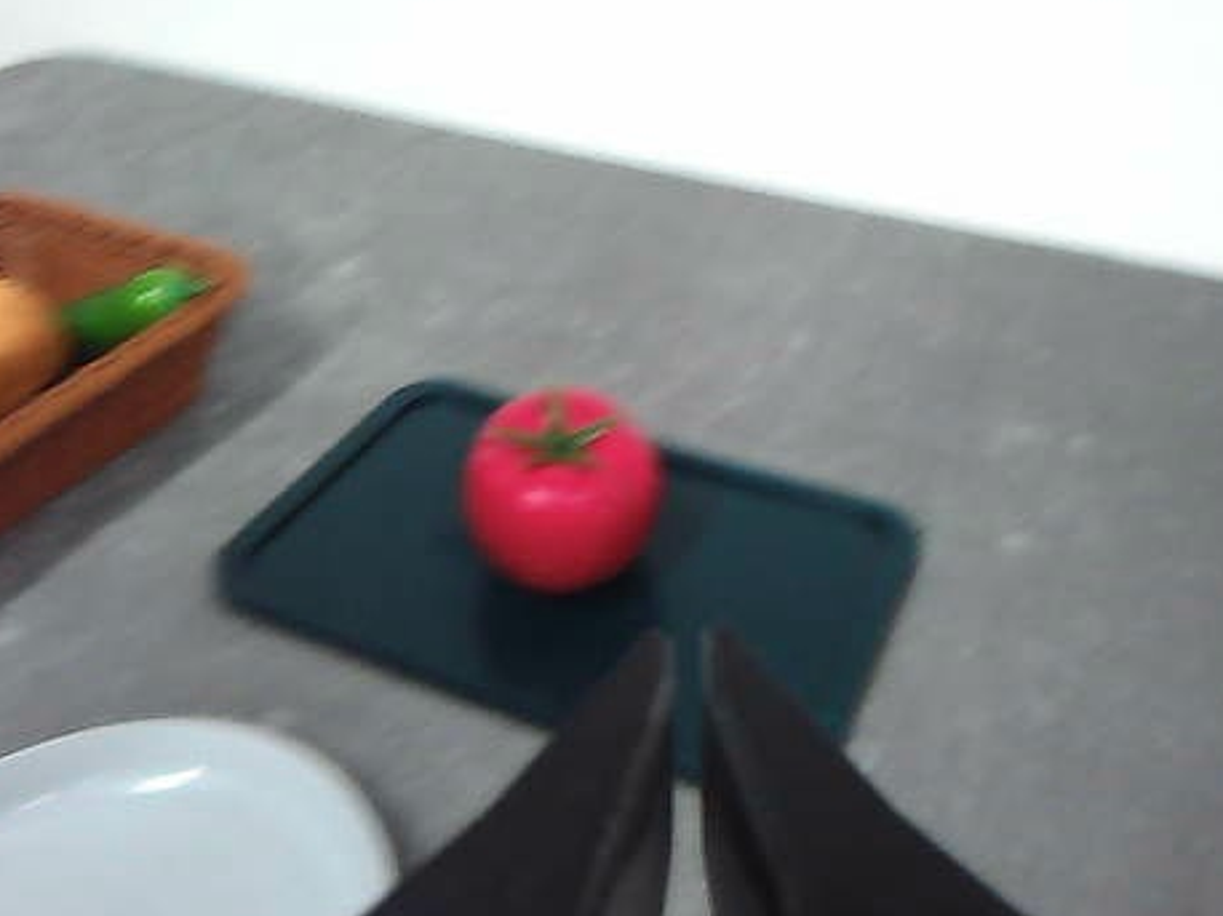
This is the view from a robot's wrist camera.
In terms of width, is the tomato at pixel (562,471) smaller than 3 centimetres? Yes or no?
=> No.
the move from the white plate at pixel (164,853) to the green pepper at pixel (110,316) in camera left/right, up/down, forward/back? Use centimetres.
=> Left by 9.8 centimetres / up by 18.3 centimetres / forward by 17.1 centimetres.
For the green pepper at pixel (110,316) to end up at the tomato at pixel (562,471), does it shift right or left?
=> Right.
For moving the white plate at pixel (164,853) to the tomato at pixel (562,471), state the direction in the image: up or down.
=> Up.
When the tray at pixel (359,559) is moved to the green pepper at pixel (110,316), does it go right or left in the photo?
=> Left.
